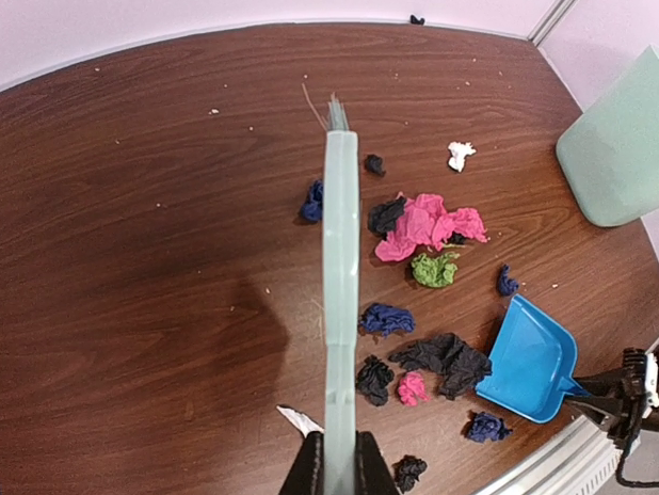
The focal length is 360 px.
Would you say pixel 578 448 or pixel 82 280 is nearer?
pixel 82 280

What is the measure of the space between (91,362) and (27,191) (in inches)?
9.04

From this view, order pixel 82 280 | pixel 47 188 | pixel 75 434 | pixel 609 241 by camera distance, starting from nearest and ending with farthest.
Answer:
1. pixel 75 434
2. pixel 82 280
3. pixel 47 188
4. pixel 609 241

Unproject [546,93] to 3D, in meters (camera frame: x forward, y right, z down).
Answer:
(0.601, 0.444, -0.322)

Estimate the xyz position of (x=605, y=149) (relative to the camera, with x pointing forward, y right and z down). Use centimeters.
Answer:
(41.2, 40.8, -15.0)

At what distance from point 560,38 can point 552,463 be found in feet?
2.881

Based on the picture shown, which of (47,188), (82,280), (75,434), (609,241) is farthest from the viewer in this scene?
(609,241)

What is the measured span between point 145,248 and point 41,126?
261 millimetres

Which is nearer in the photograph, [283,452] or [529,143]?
[283,452]

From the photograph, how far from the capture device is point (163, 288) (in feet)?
1.078

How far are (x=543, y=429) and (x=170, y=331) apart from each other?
44.5 cm

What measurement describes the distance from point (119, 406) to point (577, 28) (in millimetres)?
1069

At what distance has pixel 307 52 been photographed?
48.6 cm

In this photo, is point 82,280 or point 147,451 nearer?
point 147,451

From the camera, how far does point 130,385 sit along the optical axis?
28.8 cm

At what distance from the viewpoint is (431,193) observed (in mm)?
433

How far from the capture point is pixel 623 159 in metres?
0.383

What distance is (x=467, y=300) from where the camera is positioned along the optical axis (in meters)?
0.391

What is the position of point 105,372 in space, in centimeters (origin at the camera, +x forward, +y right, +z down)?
(28.6, -21.8, 11.9)

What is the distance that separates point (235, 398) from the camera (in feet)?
1.004

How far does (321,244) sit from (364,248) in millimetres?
47

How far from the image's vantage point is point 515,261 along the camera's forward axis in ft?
1.396

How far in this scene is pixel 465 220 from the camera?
402 mm
